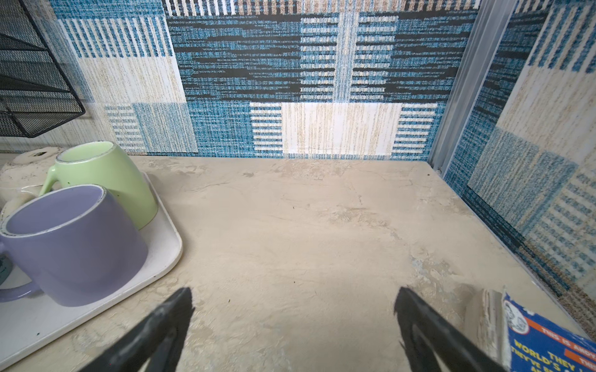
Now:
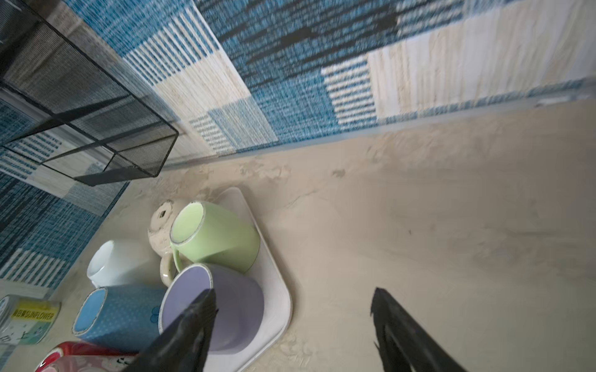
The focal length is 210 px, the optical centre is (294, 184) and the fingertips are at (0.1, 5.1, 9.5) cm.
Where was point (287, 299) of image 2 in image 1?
[177, 250]
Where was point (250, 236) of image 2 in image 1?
[149, 202]
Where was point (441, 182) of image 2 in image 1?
[316, 184]
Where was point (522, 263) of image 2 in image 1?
[352, 221]
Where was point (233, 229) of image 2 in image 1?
[136, 181]
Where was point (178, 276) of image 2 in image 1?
[53, 191]
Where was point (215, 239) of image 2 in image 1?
[114, 177]
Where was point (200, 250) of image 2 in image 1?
[91, 179]
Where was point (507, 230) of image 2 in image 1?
[347, 207]
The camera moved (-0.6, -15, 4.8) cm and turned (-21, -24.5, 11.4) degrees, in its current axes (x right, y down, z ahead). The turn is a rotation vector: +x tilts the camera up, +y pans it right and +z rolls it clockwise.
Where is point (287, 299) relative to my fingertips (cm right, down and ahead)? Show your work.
In image 1: (177, 250)
Lens distortion: small
Corrected for the turn = (177, 250) rotated by (21, 24.5, -11.4) degrees = (286, 178)
Shift in y = 178 - 299 = -121 px
Pixels from centre = 178 - 184 = -6 px
Depth = (focal length * move down - pixels from centre * move ahead) / shift = (210 * (-15) - (-6) * 4.8) / (-121) = (-3150 - (-28.8)) / (-121) = -3121.2 / (-121) = 25.8 cm
Right of the camera ≈ -0.8 cm
Down from the camera ≈ 13.3 cm
From the fingertips = (right, down, depth) - fingertips = (-0.8, 13.3, 25.8) - (0.1, 5.1, 9.5) = (-0.9, 8.2, 16.3) cm
Between the fingers? no
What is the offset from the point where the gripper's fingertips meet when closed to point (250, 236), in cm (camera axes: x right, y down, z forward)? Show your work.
In image 1: (149, 202)
Lens distortion: small
Corrected for the turn = (149, 202) rotated by (21, 24.5, -11.4) degrees = (254, 143)
Shift in y = 143 - 236 = -93 px
Pixels from centre = 143 - 184 = -41 px
Depth = (focal length * move down - pixels from centre * move ahead) / shift = (210 * (-15) - (-41) * 4.8) / (-93) = (-3150 - (-196.8)) / (-93) = -2953.2 / (-93) = 31.8 cm
Right of the camera ≈ -6.7 cm
Down from the camera ≈ 7.4 cm
From the fingertips = (right, down, depth) - fingertips = (-6.7, 7.4, 31.8) - (0.1, 5.1, 9.5) = (-6.8, 2.3, 22.3) cm
Between the fingers? no
